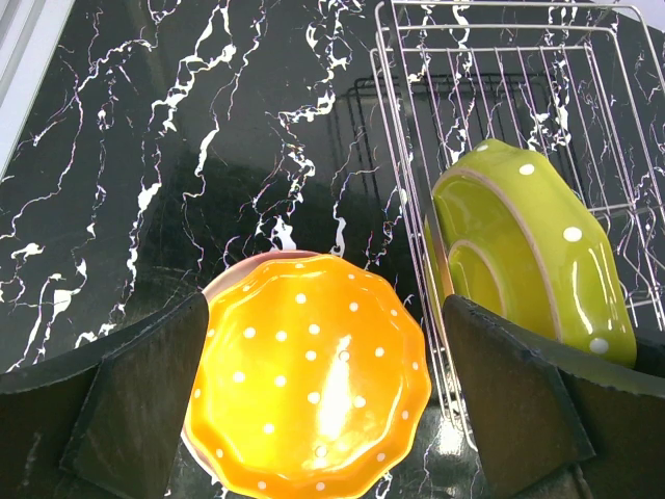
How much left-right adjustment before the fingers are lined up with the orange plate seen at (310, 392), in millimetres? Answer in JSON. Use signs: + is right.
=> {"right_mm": -18}
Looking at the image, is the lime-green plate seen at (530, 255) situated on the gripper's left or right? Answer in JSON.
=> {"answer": "right"}
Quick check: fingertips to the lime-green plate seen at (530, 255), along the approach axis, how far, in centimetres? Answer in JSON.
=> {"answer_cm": 4.0}
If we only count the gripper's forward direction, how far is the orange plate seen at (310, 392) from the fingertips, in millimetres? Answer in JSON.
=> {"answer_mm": 45}
